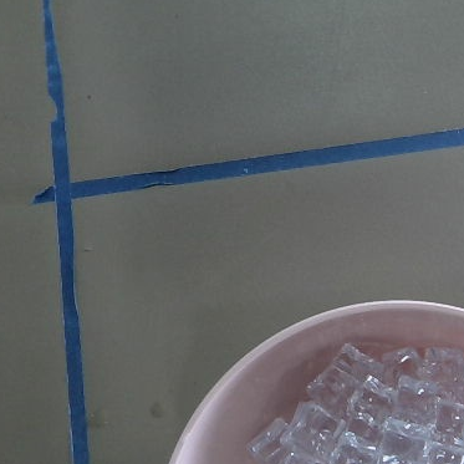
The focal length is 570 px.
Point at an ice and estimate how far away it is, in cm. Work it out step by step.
Location: (266, 449)
Opposite edges: (260, 434), (283, 456)
Apparent size = sqrt((283 - 260)**2 + (456 - 434)**2) = 32 px
Actual size ~ 1.6 cm
Distance = focal length * actual size / apparent size = 570 * 1.6 / 32 = 28.5 cm
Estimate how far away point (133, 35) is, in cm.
36.1
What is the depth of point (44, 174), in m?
0.357
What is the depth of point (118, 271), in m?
0.349
